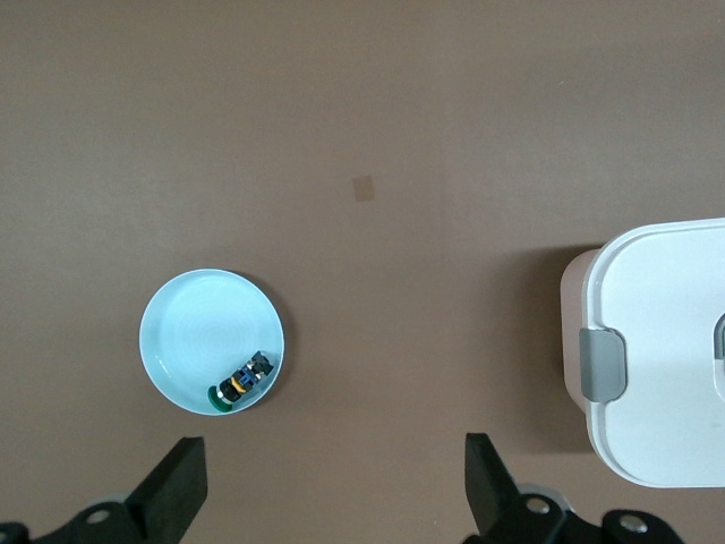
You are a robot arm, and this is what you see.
The real width of the light blue plate is roughly 18.3 cm.
Depth-wise, of the light blue plate and the box, the nearer is the box.
The direct distance between the box @ (667, 353) and the light blue plate @ (187, 329) works out to 52.4 cm.
